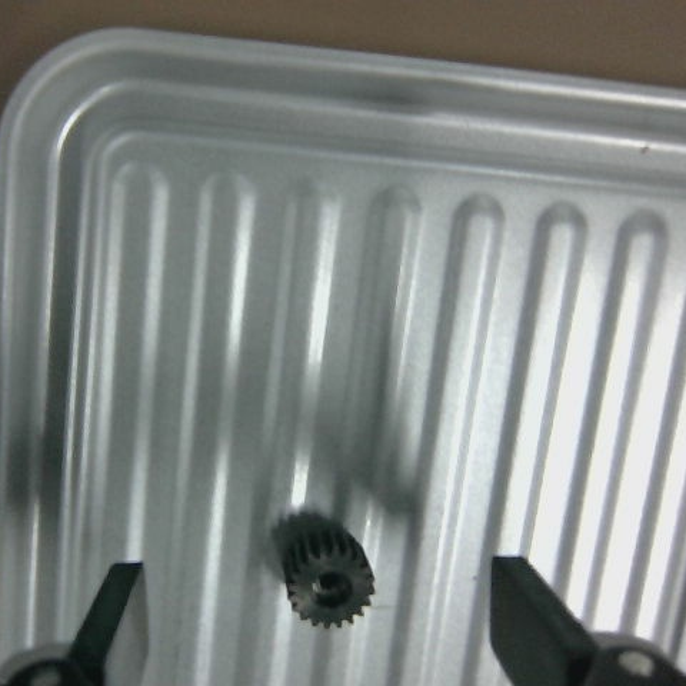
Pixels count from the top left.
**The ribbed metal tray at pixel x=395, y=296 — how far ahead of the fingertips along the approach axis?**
1.0 centimetres

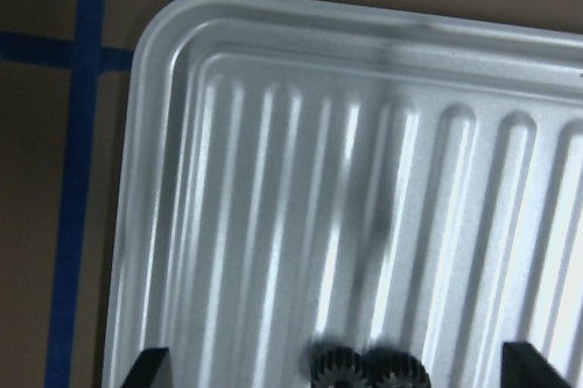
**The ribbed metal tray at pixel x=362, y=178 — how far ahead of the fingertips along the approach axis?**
3.6 centimetres

